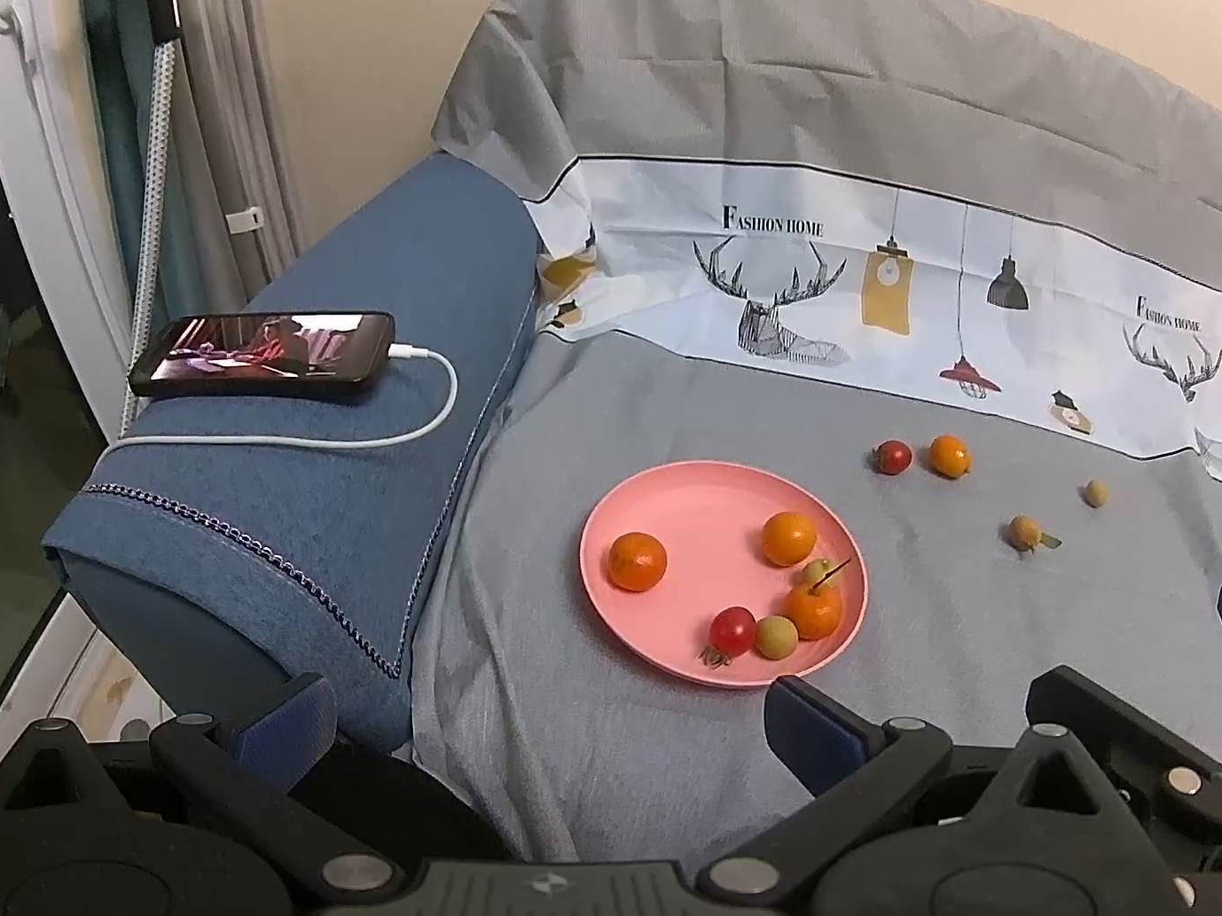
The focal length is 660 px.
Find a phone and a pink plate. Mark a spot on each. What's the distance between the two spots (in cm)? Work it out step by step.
Phone: pixel (254, 354), depth ≈ 35.3 cm
Pink plate: pixel (707, 510), depth ≈ 48.7 cm
Offset across the image ≈ 30.6 cm
Depth offset = 48.7 − 35.3 = 13.4 cm
Total distance = √(offset across the image² + depth offset²) = √(30.6² + 13.4²) = 33.4 cm
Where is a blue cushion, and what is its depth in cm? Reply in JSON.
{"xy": [313, 554], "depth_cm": 30.1}
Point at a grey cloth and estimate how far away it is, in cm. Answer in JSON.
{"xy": [589, 755], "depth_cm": 36.4}
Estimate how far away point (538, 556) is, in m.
0.46
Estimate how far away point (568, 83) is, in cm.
63.2
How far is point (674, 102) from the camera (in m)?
0.63
